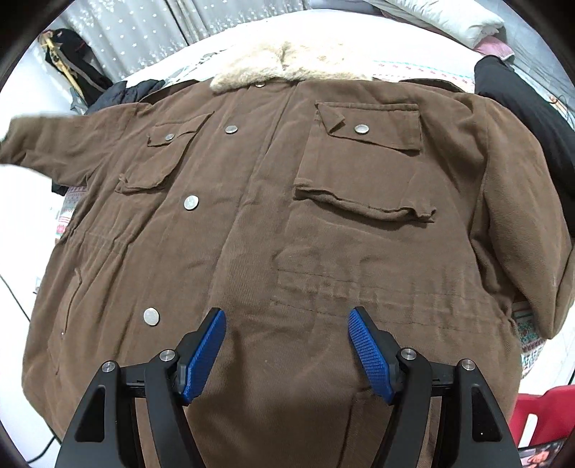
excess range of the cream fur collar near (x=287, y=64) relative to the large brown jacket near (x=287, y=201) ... 10 centimetres
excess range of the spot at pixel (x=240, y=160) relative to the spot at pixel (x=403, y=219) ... 6 centimetres
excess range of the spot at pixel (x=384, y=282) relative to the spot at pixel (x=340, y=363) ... 2 centimetres
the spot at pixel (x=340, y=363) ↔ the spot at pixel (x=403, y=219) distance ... 11 centimetres
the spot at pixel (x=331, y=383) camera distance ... 12 centimetres
